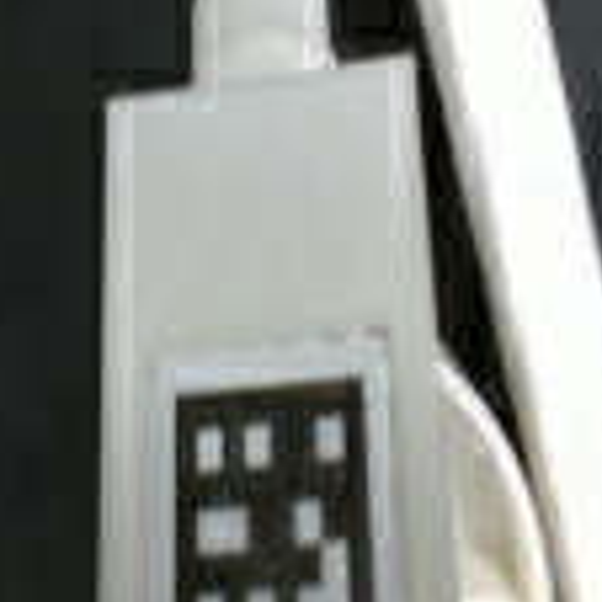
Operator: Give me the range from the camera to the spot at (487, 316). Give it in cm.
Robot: 23.5 cm
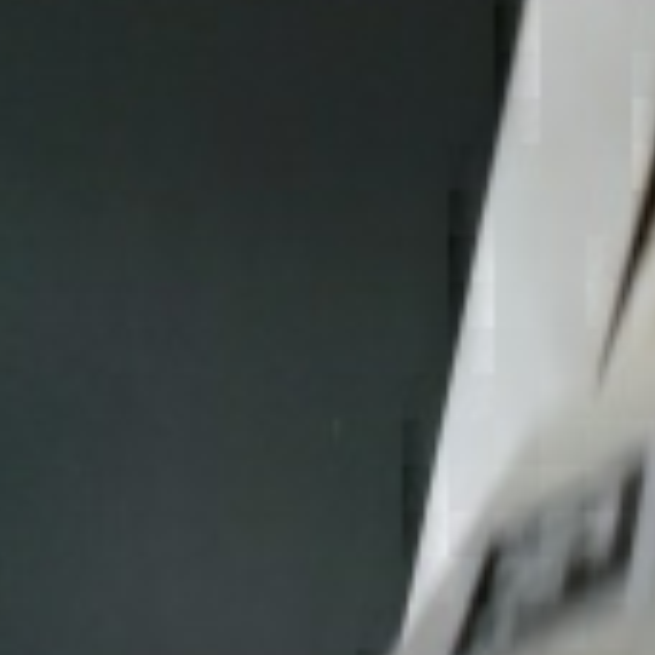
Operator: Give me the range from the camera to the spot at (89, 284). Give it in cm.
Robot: 20.0 cm
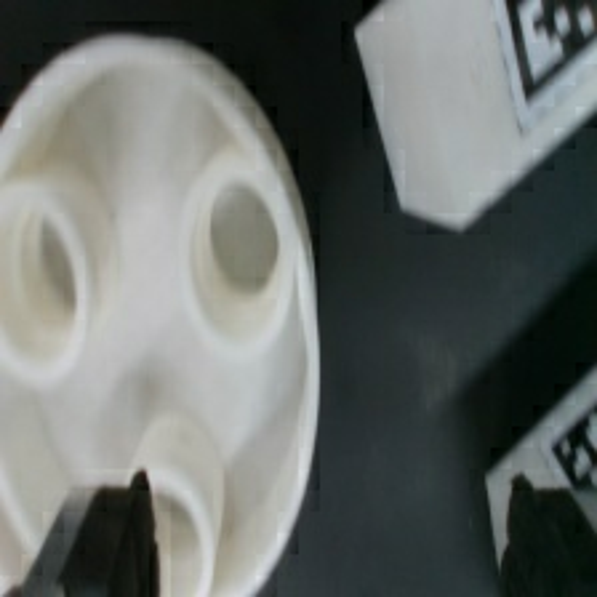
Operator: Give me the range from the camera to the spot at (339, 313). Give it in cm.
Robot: 14.8 cm
